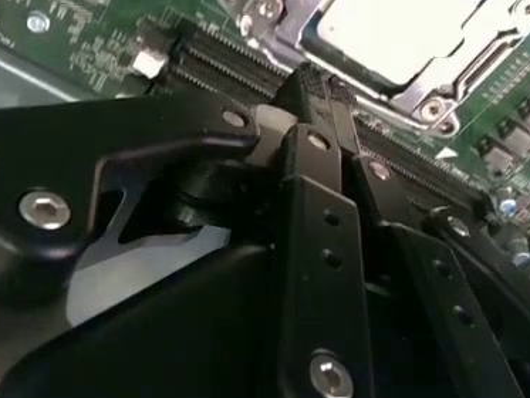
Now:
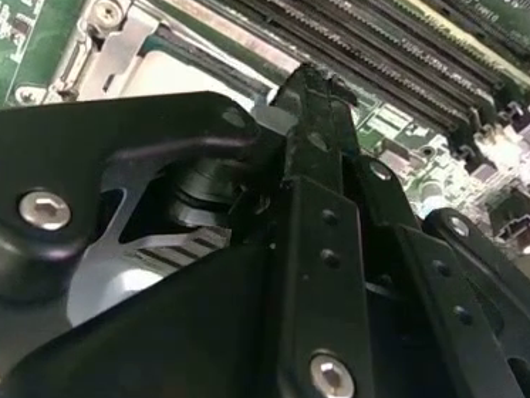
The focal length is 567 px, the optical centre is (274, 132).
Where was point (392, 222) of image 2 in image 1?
on the gripper
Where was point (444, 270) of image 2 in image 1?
on the gripper
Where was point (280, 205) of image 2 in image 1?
on the gripper
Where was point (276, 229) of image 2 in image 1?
on the gripper
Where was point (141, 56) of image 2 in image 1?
out of view
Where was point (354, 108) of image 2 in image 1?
out of view
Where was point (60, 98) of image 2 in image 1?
out of view
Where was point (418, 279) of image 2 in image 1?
on the gripper
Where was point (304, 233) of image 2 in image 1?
on the gripper
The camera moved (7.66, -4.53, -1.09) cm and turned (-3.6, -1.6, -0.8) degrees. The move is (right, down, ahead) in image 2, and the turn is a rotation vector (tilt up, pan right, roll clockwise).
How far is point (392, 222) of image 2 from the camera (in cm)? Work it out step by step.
Same point in image 1: it moves with the camera, so can't triangulate
Depth ≈ 10.6 cm
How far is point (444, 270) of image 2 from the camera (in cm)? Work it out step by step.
Same point in image 1: it moves with the camera, so can't triangulate
Depth ≈ 9.3 cm
